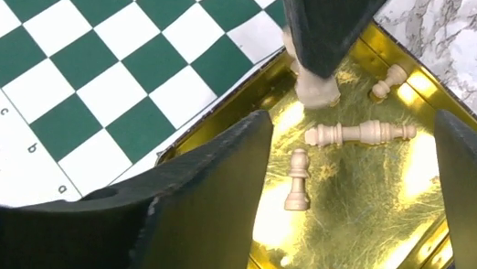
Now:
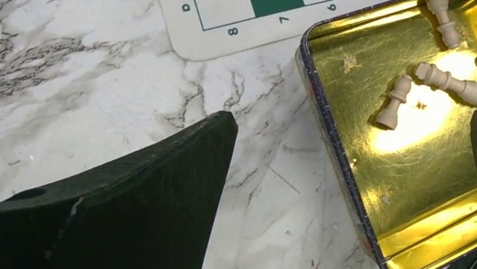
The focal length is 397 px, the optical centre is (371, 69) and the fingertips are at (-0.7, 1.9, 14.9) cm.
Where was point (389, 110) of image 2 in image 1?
[294, 192]
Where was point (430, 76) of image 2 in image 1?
[320, 139]
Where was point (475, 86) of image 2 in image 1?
[370, 126]
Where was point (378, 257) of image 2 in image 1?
out of view
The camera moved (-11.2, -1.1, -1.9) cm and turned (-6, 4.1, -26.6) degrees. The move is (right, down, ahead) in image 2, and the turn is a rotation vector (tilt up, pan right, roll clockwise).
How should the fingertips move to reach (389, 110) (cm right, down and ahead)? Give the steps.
Match in image 1: (294, 192)
Lens distortion: small
Without the rotation = (294, 192) rotated by (6, -4.1, 26.6) degrees = (229, 98)
Shift in x = 229 - 389 = -160 px
Pixels from centre = 229 - 371 = -142 px
Depth = (focal length · move right - pixels from centre · move ahead) / shift = (397 · (-11.2) - (-142) · (-1.9)) / (-160) = (-4446.4 - 269.8) / (-160) = -4716.2 / (-160) = 29.5 cm
Right of the camera = (x - centre x) · depth / focal length = (389 - 371) · 29.5 / 397 = 1.3 cm
Down from the camera = (y - centre y) · depth / focal length = (110 - 69) · 29.5 / 397 = 3.0 cm
From the fingertips = (right, down, depth) - fingertips = (1.3, 3.0, 29.5) - (-0.7, 1.9, 14.9) = (2.0, 1.1, 14.6) cm
Would the fingertips close on that exact spot? no
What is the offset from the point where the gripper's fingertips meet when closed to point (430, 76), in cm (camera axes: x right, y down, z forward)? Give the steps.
Match in image 1: (320, 139)
Lens distortion: small
Without the rotation = (320, 139) rotated by (6, -4.1, 26.6) degrees = (276, 62)
Shift in x = 276 - 430 = -154 px
Pixels from centre = 276 - 371 = -95 px
Depth = (focal length · move right - pixels from centre · move ahead) / shift = (397 · (-11.2) - (-95) · (-1.9)) / (-154) = (-4446.4 - 180.5) / (-154) = -4626.9 / (-154) = 30.0 cm
Right of the camera = (x - centre x) · depth / focal length = (430 - 371) · 30.0 / 397 = 4.5 cm
Down from the camera = (y - centre y) · depth / focal length = (76 - 69) · 30.0 / 397 = 0.5 cm
From the fingertips = (right, down, depth) - fingertips = (4.5, 0.5, 30.0) - (-0.7, 1.9, 14.9) = (5.2, -1.4, 15.1) cm
Would the fingertips close on that exact spot? no
